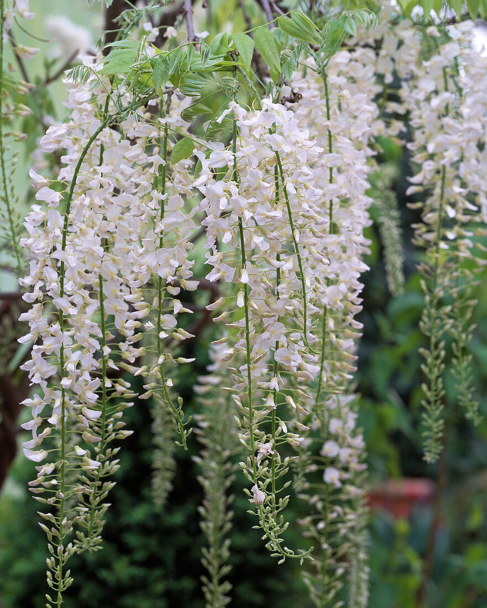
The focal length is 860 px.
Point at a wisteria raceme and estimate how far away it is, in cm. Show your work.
Pixel: (343, 291)
Opposite edges: (330, 601), (347, 52)
Size in the image = sqrt((347 - 330)^2 + (601 - 52)^2) = 549 px
Physical size ≈ 50.9 cm
Distance from the camera = focal length * physical size / size in the image = 860 * 50.9 / 549 = 79.7 cm
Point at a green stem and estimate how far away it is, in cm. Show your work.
Pixel: (160, 292)
Opposite edges: (167, 97), (184, 447)
Size in the image = sqrt((184 - 167)^2 + (447 - 97)^2) = 350 px
Physical size ≈ 27.7 cm
Distance from the camera = focal length * physical size / size in the image = 860 * 27.7 / 350 = 68.1 cm
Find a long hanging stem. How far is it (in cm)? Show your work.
Pixel: (244, 261)
Opposite edges: (235, 119), (283, 559)
Size in the image = sqrt((283 - 235)^2 + (559 - 119)^2) = 443 px
Physical size ≈ 33.4 cm
Distance from the camera = focal length * physical size / size in the image = 860 * 33.4 / 443 = 64.8 cm
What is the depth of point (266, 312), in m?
0.672
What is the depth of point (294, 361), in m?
0.669
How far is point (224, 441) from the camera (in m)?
0.955
